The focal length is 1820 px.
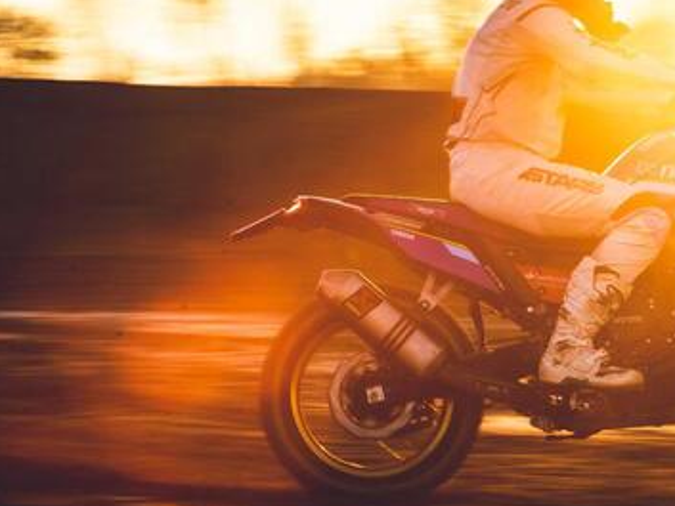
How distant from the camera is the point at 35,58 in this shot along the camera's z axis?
2291 cm

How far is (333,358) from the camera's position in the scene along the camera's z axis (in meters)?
6.98

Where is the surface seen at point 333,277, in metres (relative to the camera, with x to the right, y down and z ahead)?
(-0.01, 0.09, 6.91)

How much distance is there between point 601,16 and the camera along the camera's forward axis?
6880 millimetres

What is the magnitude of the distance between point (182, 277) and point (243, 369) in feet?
16.8

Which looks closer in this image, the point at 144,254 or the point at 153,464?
the point at 153,464

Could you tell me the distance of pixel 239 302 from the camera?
13811 millimetres

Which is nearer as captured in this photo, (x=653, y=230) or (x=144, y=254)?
(x=653, y=230)

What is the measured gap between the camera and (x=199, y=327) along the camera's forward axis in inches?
478

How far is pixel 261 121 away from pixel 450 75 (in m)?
3.96

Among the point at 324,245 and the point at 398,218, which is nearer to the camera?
the point at 398,218

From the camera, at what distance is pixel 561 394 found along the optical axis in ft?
22.1

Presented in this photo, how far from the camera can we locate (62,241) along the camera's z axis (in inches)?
697

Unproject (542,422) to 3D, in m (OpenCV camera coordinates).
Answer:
(0.77, 0.64, 6.83)

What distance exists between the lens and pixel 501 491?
695 centimetres

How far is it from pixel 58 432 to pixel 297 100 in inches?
395

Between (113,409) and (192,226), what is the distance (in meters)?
9.05

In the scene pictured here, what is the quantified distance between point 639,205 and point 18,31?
1692 cm

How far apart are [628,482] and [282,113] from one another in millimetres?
11342

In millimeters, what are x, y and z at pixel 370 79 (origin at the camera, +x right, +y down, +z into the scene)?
(386, -2076, 21720)

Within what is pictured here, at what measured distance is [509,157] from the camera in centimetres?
680
